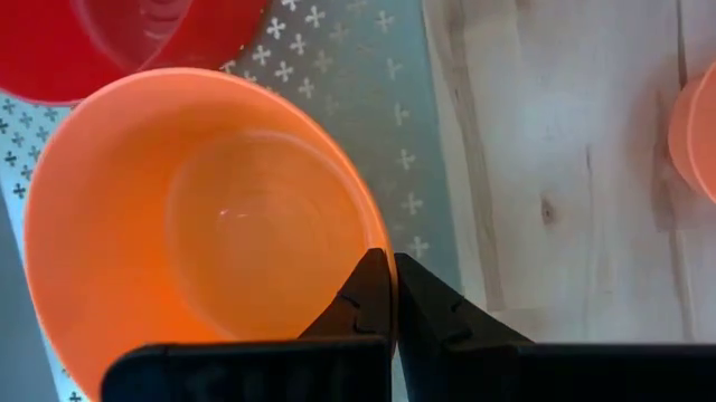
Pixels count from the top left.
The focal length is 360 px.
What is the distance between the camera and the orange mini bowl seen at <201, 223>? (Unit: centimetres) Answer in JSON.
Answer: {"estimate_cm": 14.5}
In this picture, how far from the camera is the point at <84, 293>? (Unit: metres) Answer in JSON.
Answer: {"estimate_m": 0.125}
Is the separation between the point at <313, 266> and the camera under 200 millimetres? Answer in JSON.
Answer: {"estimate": true}
